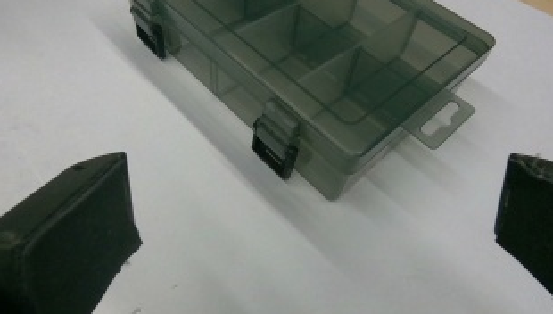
nearer item, the point at (241, 295) vs the point at (470, 209) ... The point at (241, 295).
nearer item, the point at (216, 302) vs the point at (72, 113) ... The point at (216, 302).
nearer item, the point at (13, 120) vs the point at (252, 272) ... The point at (252, 272).
camera range to the point at (2, 179) ... 192 mm.
3D dist the point at (470, 209) to the point at (2, 179) ... 240 mm.
3D distance between the point at (241, 295) and the point at (13, 120) ... 158 mm.
